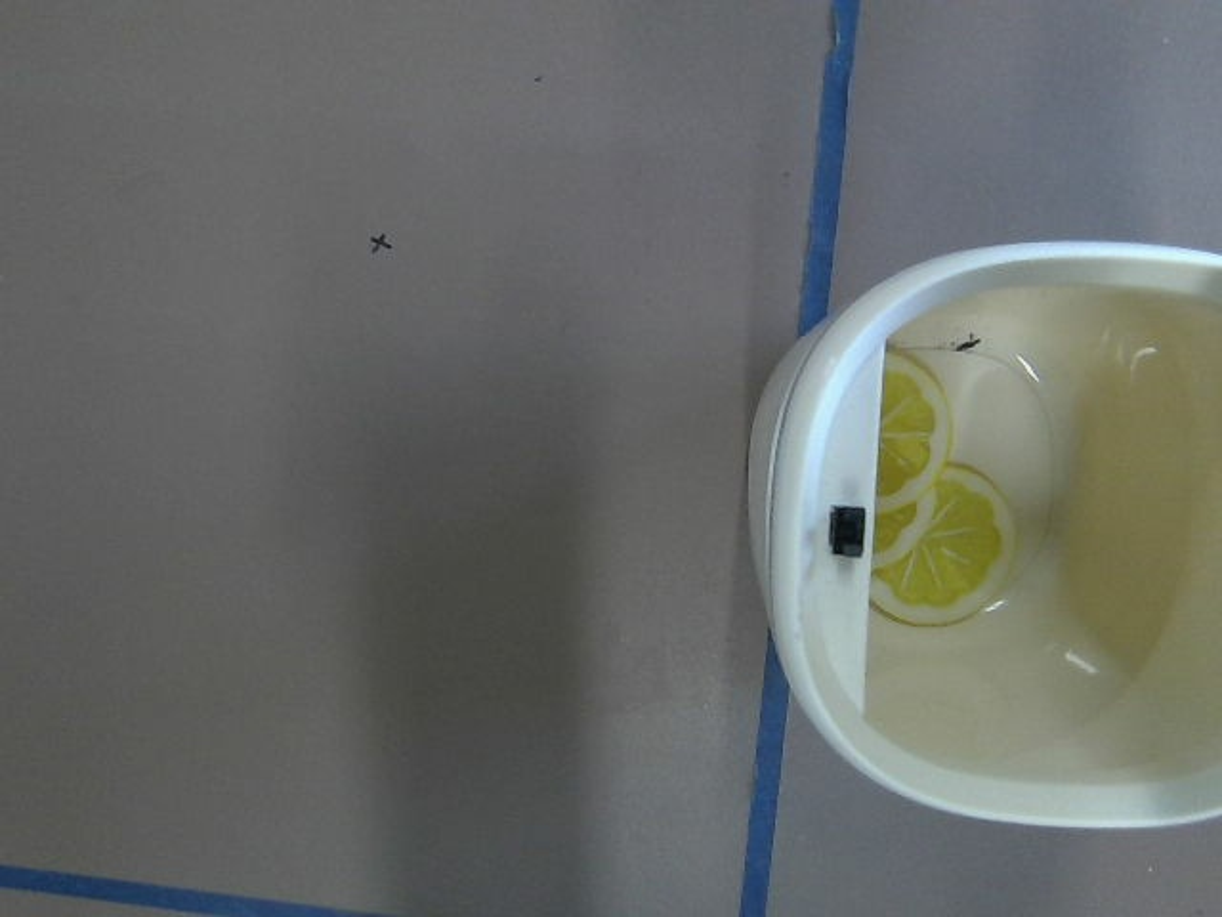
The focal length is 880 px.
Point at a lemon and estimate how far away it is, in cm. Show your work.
Pixel: (951, 572)
Edges: (906, 621), (997, 491)
Span in pixels = sqrt((997 - 906)^2 + (621 - 491)^2) = 159 px
Physical span: about 5.9 cm
Distance = focal length * physical span / span in pixels = 880 * 5.9 / 159 = 32.7 cm
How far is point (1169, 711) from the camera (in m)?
0.246
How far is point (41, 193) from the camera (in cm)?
34.7
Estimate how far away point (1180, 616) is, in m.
0.255
